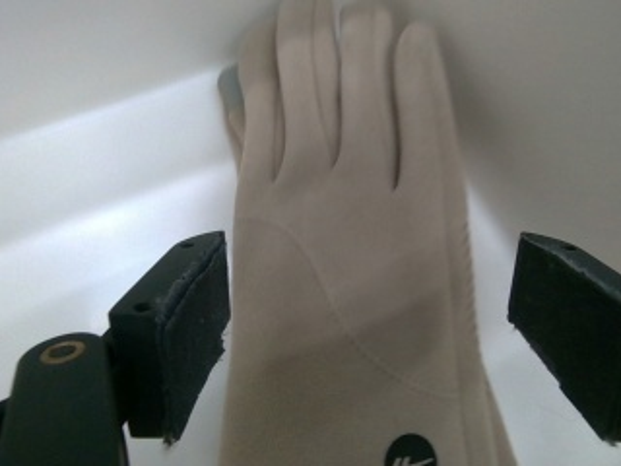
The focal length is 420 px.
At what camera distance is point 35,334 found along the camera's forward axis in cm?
16.3

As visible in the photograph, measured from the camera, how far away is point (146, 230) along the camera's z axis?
17.9 cm

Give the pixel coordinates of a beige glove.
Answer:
(350, 253)

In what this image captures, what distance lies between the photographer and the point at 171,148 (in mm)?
194

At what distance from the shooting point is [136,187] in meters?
0.187

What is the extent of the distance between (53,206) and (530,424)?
8.41 inches

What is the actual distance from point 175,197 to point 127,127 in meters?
0.044

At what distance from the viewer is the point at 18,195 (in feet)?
0.601

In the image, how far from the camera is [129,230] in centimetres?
17.9

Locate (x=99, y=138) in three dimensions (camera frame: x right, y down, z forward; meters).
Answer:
(-0.095, -0.043, 0.195)

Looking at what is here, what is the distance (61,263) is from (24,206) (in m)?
0.032

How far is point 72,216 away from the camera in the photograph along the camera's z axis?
0.593 ft

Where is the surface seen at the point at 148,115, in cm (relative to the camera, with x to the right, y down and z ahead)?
(-7.6, -5.5, 20.0)

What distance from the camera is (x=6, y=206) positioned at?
181 mm

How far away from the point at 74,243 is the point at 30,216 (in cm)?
2.3
